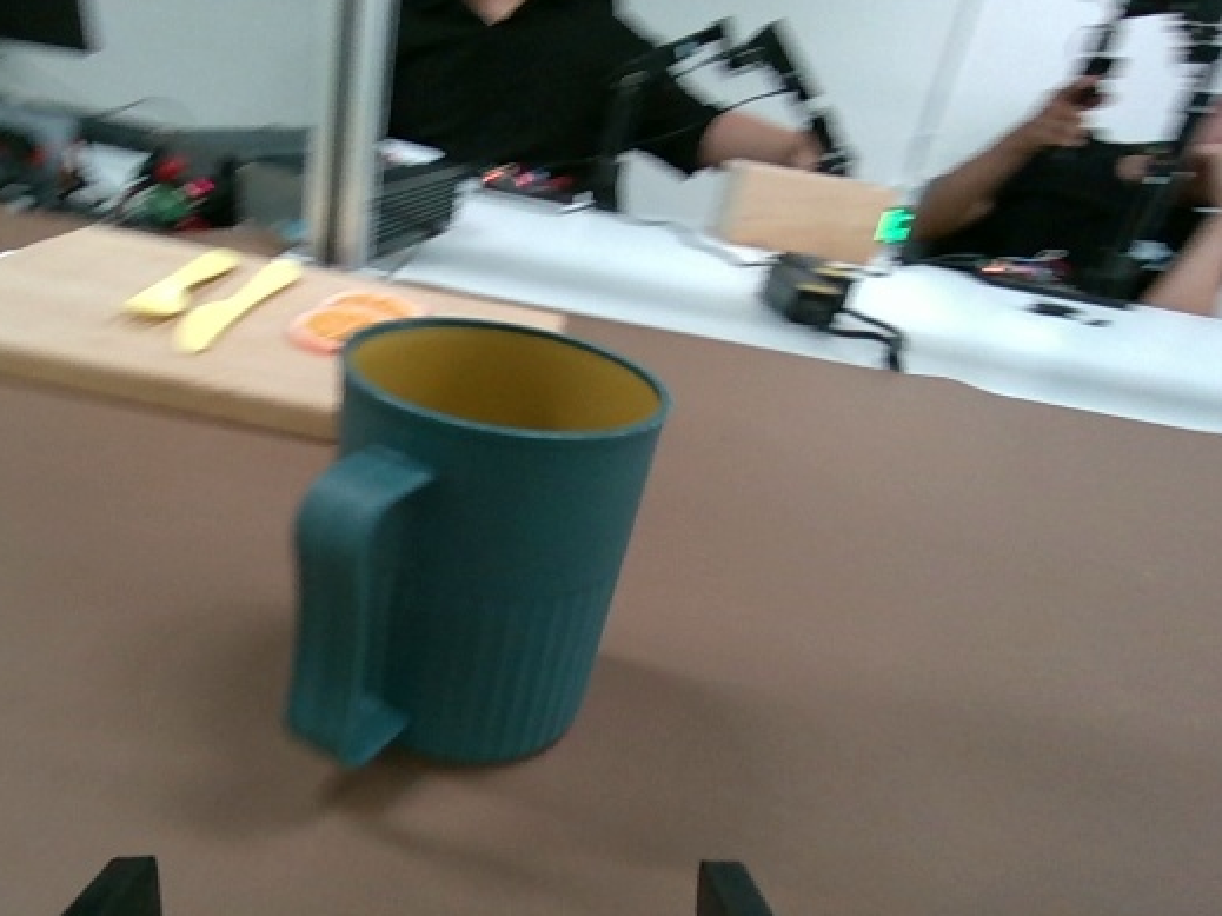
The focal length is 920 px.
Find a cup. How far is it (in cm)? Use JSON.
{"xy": [465, 528], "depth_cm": 20.3}
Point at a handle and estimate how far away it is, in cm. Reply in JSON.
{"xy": [344, 528], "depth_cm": 18.7}
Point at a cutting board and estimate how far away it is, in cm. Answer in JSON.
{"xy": [36, 312], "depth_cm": 45.2}
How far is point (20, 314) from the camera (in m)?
0.445
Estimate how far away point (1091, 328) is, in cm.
104.2
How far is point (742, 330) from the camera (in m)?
0.758
